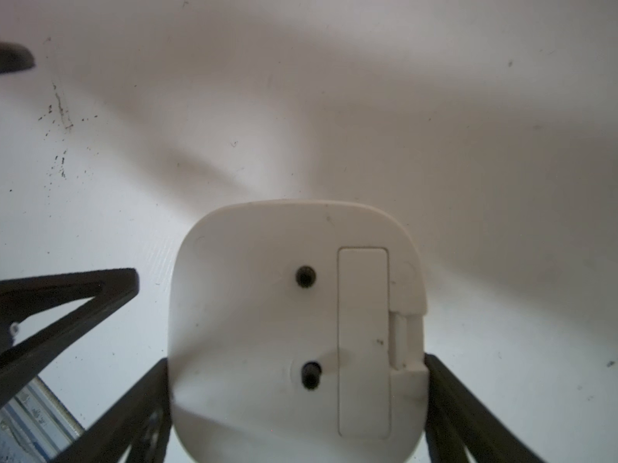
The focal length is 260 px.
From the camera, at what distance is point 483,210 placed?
0.146m

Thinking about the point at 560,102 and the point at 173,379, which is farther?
the point at 560,102

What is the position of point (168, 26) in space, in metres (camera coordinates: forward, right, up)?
(0.182, -0.104, 0.142)

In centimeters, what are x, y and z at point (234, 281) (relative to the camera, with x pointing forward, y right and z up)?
(7.6, -2.2, -1.4)

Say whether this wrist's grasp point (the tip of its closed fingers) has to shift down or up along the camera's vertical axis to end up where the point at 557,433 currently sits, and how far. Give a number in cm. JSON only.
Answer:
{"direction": "down", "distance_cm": 4.9}

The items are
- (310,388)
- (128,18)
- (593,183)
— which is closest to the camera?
(310,388)

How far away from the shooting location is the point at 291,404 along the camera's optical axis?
7.5 cm

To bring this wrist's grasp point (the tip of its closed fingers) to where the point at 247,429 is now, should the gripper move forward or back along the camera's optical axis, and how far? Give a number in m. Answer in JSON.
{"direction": "back", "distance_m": 0.021}

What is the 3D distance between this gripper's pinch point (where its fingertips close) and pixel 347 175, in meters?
0.108

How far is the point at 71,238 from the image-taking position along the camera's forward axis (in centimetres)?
22.4

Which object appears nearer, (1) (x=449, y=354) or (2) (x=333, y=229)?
(2) (x=333, y=229)

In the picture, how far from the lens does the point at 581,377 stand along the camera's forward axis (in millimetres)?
143

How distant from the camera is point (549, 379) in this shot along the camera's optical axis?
0.480ft

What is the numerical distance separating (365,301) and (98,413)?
30.9cm

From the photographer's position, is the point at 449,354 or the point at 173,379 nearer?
the point at 173,379

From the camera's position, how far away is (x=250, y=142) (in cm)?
17.3

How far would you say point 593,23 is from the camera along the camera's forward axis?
13.0cm

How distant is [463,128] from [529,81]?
0.110 ft

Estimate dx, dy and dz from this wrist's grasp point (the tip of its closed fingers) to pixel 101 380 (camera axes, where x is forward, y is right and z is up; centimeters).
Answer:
(13.5, -18.9, -8.1)

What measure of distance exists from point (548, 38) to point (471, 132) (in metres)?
0.050

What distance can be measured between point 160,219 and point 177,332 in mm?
149

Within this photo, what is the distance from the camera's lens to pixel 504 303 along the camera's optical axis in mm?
148

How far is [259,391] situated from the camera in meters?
0.075

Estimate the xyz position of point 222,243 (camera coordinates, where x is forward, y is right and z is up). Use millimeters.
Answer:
(76, -26, -3)

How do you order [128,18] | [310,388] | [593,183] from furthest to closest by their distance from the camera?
[128,18], [593,183], [310,388]

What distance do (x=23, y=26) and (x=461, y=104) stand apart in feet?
1.233

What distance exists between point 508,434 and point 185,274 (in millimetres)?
93
